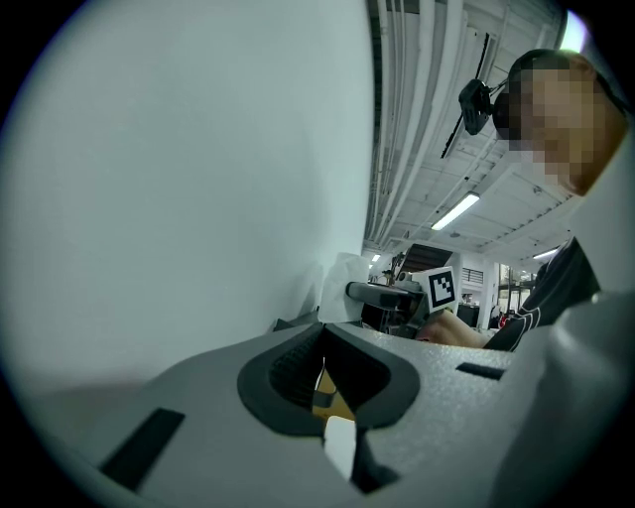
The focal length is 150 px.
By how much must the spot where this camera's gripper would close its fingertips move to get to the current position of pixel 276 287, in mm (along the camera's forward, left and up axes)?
(34, 50, 19)

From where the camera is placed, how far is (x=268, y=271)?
126 mm

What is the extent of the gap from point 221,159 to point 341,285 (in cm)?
22.7

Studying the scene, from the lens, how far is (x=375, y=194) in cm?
200.1

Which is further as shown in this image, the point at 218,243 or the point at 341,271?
the point at 341,271

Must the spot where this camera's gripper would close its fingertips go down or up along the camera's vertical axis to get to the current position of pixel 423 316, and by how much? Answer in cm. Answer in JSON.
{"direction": "down", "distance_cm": 5.4}

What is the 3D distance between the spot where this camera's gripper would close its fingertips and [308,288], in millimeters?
135

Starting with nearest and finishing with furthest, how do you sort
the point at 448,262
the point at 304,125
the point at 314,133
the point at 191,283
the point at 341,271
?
the point at 191,283 → the point at 304,125 → the point at 314,133 → the point at 341,271 → the point at 448,262

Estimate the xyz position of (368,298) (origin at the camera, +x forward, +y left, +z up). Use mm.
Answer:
(216, -77, -69)

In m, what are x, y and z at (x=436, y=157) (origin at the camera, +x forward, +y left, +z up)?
(1.363, -1.445, 1.177)

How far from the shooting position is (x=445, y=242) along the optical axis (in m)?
3.090

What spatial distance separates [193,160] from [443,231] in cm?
387.8

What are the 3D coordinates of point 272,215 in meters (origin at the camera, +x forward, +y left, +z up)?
(0.115, 0.037, 0.030)

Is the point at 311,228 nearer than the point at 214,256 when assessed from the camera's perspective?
No

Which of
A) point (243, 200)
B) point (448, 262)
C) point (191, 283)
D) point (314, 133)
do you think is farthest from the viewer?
point (448, 262)

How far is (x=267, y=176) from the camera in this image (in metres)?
0.097

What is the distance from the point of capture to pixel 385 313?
0.250 m

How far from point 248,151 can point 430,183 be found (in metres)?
2.605

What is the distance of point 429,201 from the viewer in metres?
2.177

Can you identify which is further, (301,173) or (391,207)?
(391,207)

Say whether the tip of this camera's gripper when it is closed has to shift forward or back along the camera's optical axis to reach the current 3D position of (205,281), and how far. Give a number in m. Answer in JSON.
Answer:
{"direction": "back", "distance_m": 0.041}

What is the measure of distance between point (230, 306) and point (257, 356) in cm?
4.3

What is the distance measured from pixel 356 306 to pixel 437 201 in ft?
9.408

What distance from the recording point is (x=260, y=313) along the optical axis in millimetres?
125

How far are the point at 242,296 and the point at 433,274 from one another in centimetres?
27.8

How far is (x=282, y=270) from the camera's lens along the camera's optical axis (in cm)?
14.9

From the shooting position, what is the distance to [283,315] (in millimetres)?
171
